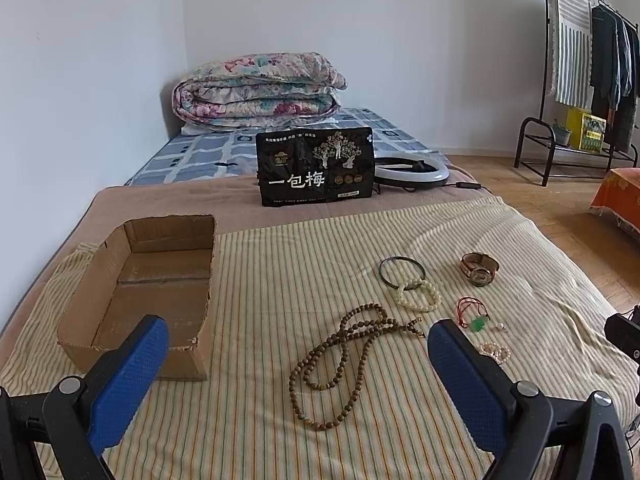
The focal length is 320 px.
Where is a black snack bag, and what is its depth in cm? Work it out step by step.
Location: (304, 164)
Edges: (258, 169), (373, 159)
Size in pixels = sqrt((373 - 258)^2 + (169 - 159)^2) = 115 px
Actual size ≈ 23.4 cm
Depth = focal length * actual size / size in pixels = 320 * 23.4 / 115 = 65.1 cm
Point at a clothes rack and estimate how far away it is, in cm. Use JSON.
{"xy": [546, 141], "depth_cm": 153.6}
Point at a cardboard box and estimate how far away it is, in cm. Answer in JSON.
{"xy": [153, 266], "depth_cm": 45.3}
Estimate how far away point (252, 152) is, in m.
0.980
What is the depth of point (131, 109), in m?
0.900
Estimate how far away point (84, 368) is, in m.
0.268
